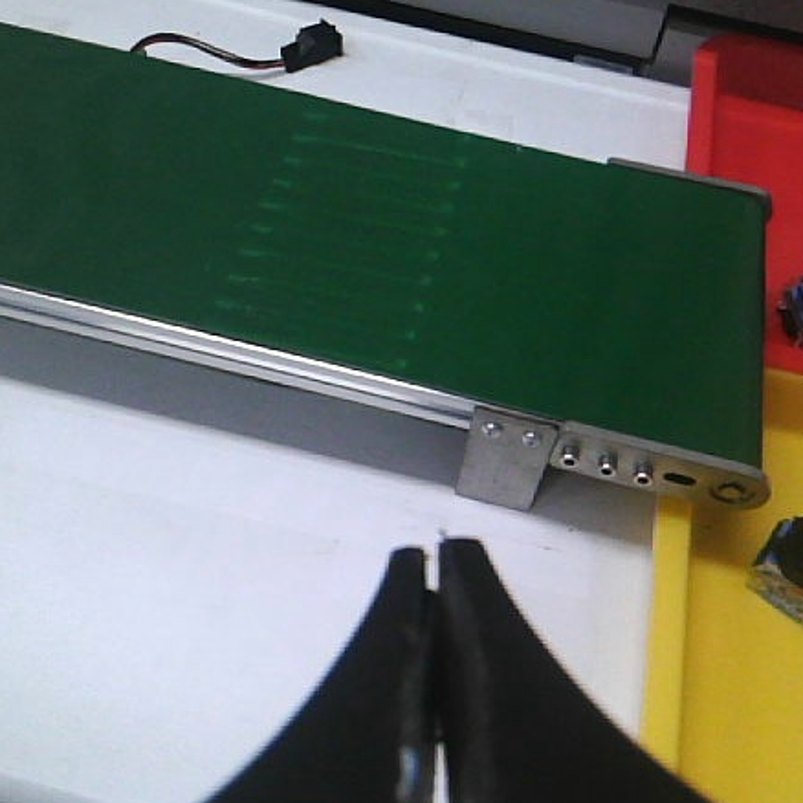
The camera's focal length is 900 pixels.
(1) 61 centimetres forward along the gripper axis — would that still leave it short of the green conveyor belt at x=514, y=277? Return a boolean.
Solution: False
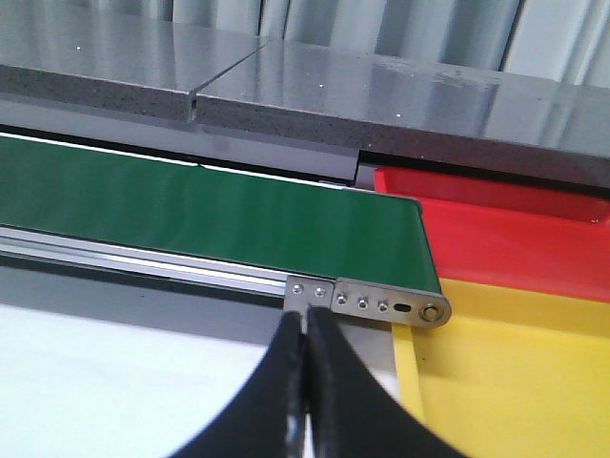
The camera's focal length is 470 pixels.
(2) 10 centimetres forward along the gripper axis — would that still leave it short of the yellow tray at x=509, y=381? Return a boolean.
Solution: True
